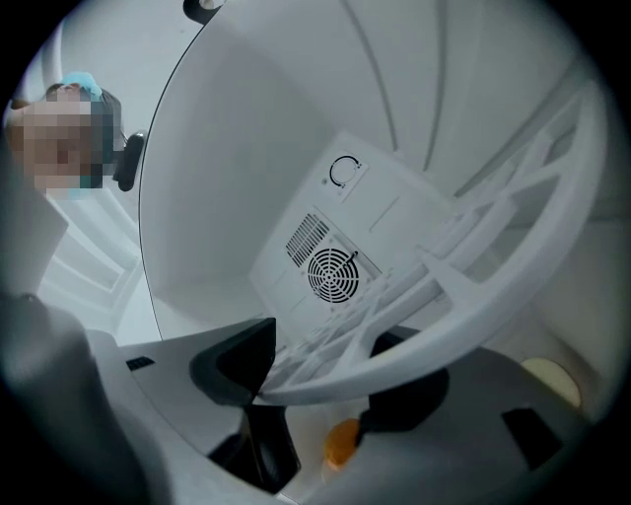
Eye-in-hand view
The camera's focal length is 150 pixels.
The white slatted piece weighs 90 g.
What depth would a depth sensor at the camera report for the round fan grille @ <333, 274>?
Approx. 206 millimetres

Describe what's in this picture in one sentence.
A fisheye view shows a white slatted piece by black gripper fingers, with a pale panel with vents behind it and a person with a pixelated face at the upper left.

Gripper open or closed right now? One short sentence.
The gripper is open, with its black fingers apart.

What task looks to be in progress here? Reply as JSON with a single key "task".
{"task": "handling a white slatted piece with the gripper"}

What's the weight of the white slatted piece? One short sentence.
It weighs 90 g.

